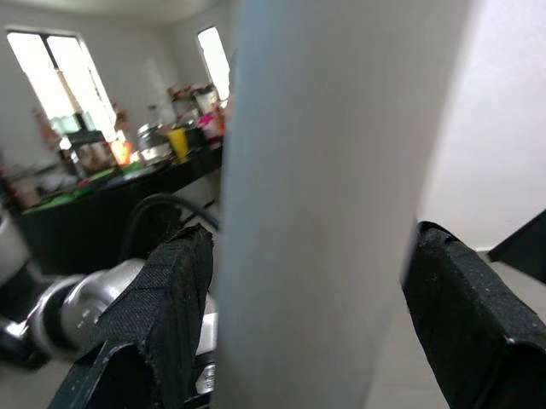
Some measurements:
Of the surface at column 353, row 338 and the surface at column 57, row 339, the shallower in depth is the surface at column 353, row 338.
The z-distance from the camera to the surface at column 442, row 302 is 3 in.
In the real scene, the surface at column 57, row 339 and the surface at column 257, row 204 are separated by 11 in, point to point.
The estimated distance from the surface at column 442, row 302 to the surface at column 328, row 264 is 1 in.
